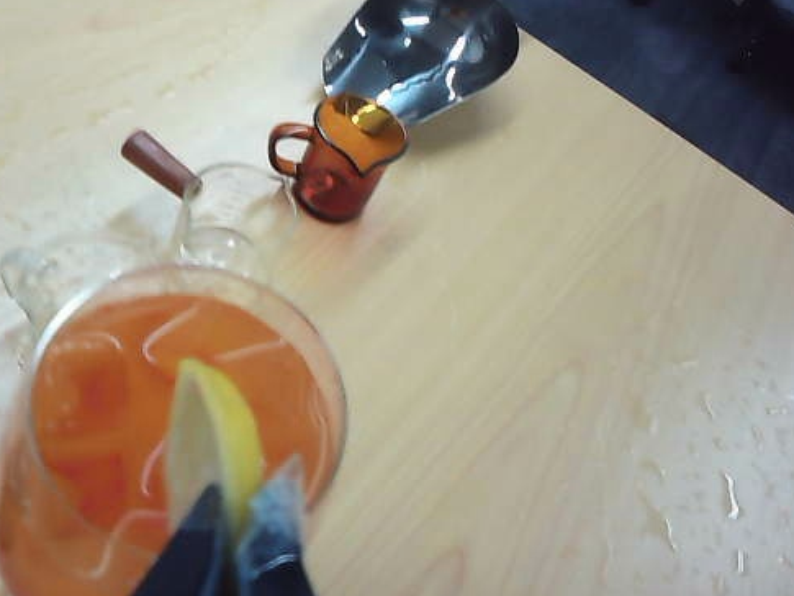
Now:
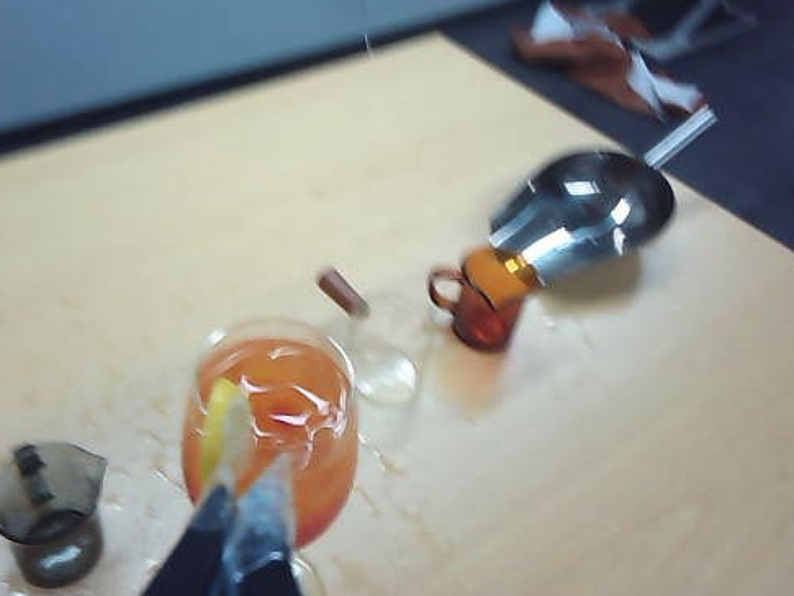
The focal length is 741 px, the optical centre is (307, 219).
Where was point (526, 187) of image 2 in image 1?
[352, 18]
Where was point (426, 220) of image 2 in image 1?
[241, 59]
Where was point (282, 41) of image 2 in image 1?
out of view
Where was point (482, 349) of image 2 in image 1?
[332, 220]
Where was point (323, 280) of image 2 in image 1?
[128, 147]
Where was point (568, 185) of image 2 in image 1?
[400, 16]
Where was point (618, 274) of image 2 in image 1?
[457, 119]
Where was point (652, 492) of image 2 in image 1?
[529, 365]
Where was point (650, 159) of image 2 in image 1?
out of view
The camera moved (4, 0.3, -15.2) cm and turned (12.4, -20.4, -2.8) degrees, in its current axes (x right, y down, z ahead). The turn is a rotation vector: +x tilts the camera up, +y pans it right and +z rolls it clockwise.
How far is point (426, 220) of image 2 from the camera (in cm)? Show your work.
In image 1: (241, 59)
Lens distortion: small
Without the rotation = (241, 59) rotated by (-12.4, 20.4, 2.8) degrees = (513, 224)
Shift in x = 513 - 426 = 87 px
Pixels from centre = 513 - 307 = 206 px
Depth = (focal length * move right - pixels from centre * move ahead) / shift = (741 * 4 - 206 * (-15.2)) / 87 = (2964 - (-3131.2)) / 87 = 6095.2 / 87 = 70.1 cm
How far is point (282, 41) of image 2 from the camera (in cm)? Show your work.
In image 1: out of view, so can't triangulate
Estimated depth: about 234.0 cm
